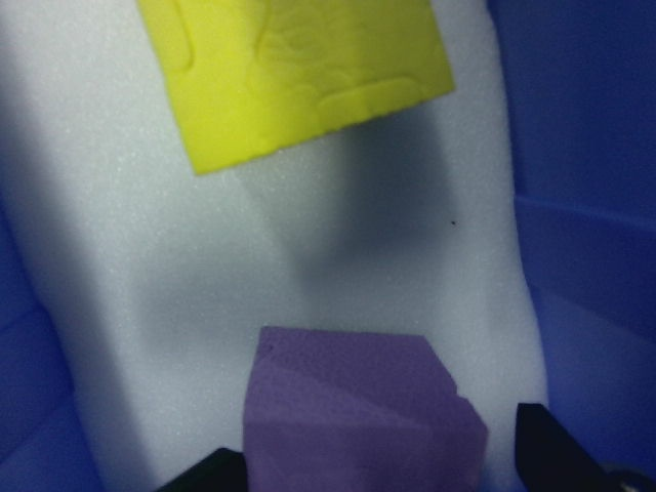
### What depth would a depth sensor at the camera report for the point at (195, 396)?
6.4 in

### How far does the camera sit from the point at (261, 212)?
6.1 in

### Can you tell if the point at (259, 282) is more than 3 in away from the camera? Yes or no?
Yes

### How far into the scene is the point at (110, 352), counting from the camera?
6.2 in

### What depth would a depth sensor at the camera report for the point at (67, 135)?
5.8 in

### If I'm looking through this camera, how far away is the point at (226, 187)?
6.0 in

